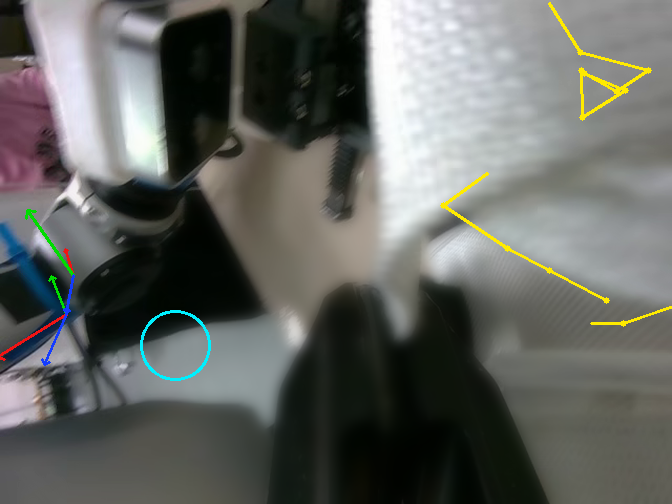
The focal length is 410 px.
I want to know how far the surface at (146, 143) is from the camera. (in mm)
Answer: 103 mm
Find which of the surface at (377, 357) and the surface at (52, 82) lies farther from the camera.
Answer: the surface at (52, 82)
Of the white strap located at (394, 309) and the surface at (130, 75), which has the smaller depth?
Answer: the white strap located at (394, 309)
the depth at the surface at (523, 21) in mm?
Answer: 74 mm
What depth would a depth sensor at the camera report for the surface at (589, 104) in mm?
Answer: 77 mm
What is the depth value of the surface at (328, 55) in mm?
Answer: 129 mm
